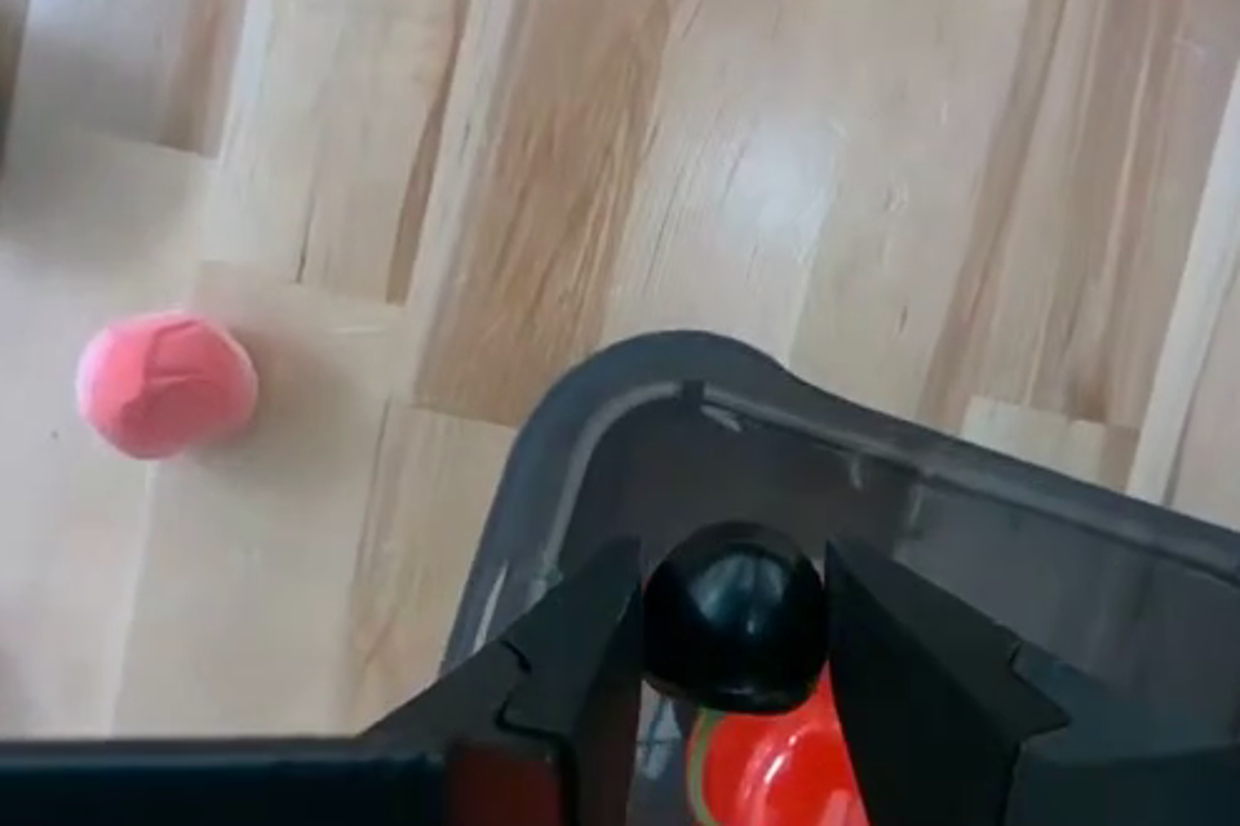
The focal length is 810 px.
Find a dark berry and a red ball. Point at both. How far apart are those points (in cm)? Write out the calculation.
Dark berry: pixel (737, 627), depth ≈ 10.1 cm
Red ball: pixel (782, 782), depth ≈ 15.3 cm
Offset across the image ≈ 4.4 cm
Depth offset = 15.3 - 10.1 = 5.2 cm
Straight-line distance = √(offset across the image² + depth offset²) = √(4.4² + 5.2²) = 6.8 cm
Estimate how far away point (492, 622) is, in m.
0.190
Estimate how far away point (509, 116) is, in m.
0.182
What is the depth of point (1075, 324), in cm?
19.4
